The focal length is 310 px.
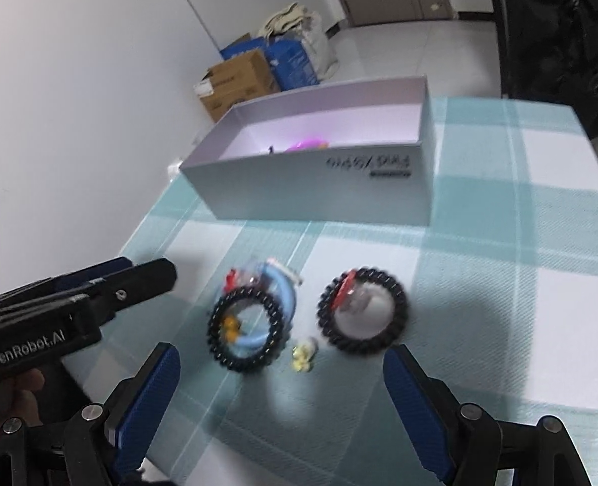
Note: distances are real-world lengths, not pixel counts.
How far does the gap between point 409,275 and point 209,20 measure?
1.446 m

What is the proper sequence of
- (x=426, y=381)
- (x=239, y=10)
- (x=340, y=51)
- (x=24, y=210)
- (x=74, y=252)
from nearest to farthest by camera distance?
(x=426, y=381)
(x=24, y=210)
(x=74, y=252)
(x=239, y=10)
(x=340, y=51)

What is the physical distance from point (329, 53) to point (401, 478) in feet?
5.704

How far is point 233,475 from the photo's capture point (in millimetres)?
126

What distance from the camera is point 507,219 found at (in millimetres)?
165

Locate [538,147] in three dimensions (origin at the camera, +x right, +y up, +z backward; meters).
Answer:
(0.195, 0.081, -0.188)

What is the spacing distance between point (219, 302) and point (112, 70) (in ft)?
3.480

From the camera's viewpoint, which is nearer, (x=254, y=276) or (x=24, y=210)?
(x=254, y=276)

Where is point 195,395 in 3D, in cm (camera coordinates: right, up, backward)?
(-6.3, -9.2, -16.6)

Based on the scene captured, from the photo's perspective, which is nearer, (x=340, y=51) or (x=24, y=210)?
(x=24, y=210)

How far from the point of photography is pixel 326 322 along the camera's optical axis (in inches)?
6.43

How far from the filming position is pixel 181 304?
8.69 inches

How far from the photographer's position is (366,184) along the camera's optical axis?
17.8cm

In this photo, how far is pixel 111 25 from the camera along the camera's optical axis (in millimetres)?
736

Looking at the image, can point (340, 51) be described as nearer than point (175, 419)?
No

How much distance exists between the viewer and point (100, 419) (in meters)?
0.060

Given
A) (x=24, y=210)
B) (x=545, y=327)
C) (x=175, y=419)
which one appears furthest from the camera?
(x=24, y=210)

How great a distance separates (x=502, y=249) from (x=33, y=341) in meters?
0.228

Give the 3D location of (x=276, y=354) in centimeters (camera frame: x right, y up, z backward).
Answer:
(-1.2, -6.3, -16.7)

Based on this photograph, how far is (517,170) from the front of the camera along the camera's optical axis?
0.184m

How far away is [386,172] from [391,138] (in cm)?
9.9

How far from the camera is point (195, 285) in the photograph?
22.9 cm

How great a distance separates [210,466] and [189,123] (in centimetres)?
123.2
